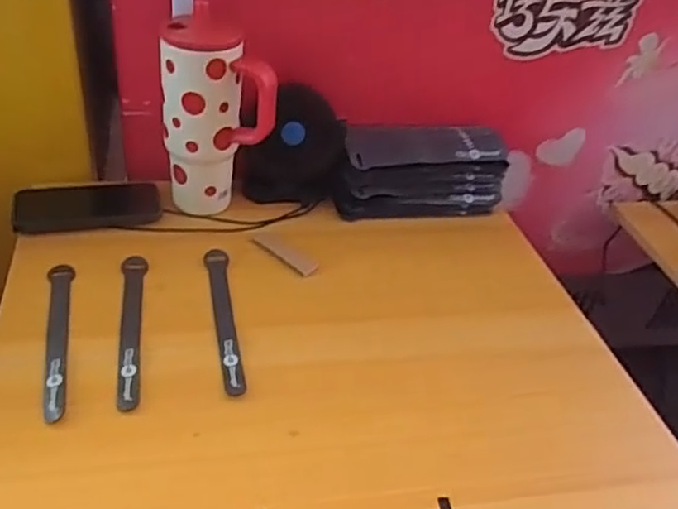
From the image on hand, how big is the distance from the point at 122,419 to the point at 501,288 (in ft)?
1.32

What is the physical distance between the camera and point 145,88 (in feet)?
2.47

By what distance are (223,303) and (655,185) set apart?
71.5 cm

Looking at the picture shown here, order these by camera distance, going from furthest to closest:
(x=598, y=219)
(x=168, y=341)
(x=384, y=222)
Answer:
1. (x=598, y=219)
2. (x=384, y=222)
3. (x=168, y=341)

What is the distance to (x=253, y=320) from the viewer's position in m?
0.62

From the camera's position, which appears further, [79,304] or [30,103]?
[30,103]

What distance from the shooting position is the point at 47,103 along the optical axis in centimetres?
91.4

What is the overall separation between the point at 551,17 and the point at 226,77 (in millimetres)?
407

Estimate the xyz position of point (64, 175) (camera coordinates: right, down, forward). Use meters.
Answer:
(-0.434, -0.125, 0.968)

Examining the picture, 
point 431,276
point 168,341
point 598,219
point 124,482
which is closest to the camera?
point 124,482

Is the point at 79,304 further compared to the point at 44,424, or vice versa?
the point at 79,304

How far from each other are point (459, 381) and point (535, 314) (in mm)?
122

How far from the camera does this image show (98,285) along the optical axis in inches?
25.05

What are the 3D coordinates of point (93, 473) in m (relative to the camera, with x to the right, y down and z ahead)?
(-0.191, 0.170, 0.478)

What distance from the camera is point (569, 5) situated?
0.78m

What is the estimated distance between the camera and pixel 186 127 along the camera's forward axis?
680 mm

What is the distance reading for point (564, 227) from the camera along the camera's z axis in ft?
3.38

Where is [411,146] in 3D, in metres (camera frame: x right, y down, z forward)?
(0.088, -0.133, 0.798)

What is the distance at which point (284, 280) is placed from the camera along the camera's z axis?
67.8 cm

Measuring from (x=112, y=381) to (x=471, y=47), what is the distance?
569 millimetres

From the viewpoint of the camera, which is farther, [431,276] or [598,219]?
[598,219]

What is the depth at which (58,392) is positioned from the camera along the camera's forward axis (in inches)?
20.66

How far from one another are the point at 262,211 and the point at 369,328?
23.4cm
